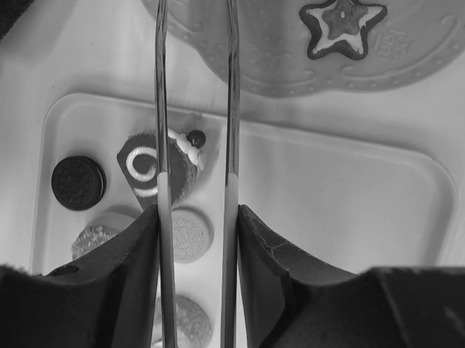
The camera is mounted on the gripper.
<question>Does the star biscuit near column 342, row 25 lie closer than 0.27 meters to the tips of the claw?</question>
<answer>Yes</answer>
